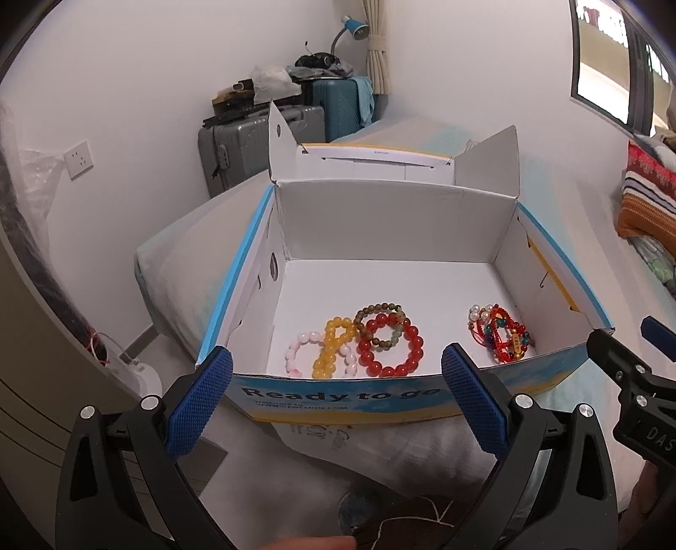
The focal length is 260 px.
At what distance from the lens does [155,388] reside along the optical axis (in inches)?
27.90

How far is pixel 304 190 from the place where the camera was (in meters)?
0.294

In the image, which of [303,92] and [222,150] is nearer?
[222,150]

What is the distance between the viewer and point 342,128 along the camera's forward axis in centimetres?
100.2

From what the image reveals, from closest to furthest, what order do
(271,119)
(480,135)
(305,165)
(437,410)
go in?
(437,410) < (271,119) < (305,165) < (480,135)

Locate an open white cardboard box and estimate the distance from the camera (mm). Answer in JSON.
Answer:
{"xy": [392, 224], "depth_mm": 327}

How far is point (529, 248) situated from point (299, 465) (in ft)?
2.515

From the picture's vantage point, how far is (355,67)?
3.301 ft

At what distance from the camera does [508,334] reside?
10.63 inches

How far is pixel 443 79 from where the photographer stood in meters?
0.938

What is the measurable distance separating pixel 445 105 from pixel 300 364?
137.0cm

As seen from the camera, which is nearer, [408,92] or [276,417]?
[276,417]

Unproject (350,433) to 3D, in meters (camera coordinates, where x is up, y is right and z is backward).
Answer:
(-0.149, 0.014, -0.218)

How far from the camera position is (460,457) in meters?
0.184

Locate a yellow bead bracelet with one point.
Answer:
(333, 346)

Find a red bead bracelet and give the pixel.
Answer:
(390, 348)

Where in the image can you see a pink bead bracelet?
[298, 353]

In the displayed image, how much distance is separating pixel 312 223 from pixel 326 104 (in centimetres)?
85.4

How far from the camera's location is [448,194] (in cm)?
29.6

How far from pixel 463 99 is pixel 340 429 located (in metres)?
1.413

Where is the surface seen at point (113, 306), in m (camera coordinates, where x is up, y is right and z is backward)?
(-0.105, -0.815, -0.691)

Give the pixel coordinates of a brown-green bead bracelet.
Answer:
[380,325]
